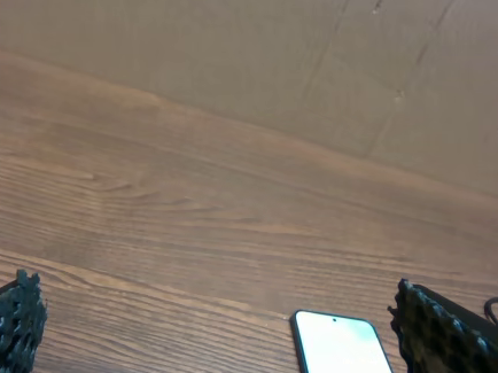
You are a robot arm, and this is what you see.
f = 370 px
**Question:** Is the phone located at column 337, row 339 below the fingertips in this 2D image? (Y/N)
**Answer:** Y.

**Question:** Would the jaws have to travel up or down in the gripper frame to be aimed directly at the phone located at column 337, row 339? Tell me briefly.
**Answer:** The gripper should go down.

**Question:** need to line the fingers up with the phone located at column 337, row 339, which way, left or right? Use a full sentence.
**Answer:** To reach the phone located at column 337, row 339, the hand has to go right.

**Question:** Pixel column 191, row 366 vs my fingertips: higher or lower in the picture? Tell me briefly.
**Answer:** In the picture, pixel column 191, row 366 appears lower than the fingertips.

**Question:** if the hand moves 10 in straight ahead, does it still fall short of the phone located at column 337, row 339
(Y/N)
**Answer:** N.

